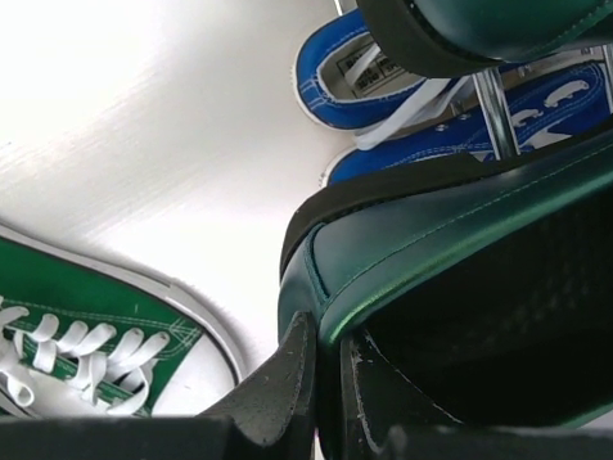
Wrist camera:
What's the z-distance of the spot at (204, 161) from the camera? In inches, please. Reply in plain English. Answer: In camera coordinates, the spot at (204, 161) has a depth of 14.5 inches.
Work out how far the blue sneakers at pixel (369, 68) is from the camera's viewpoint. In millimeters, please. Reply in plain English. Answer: The distance between the lens and the blue sneakers at pixel (369, 68) is 288 millimeters.
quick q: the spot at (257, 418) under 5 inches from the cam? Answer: yes
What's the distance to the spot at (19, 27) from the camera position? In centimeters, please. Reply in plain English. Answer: The spot at (19, 27) appears at a camera distance of 33.9 centimeters.
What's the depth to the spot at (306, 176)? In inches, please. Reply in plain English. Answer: The spot at (306, 176) appears at a camera distance of 15.0 inches.
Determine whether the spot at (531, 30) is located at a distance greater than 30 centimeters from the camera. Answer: no
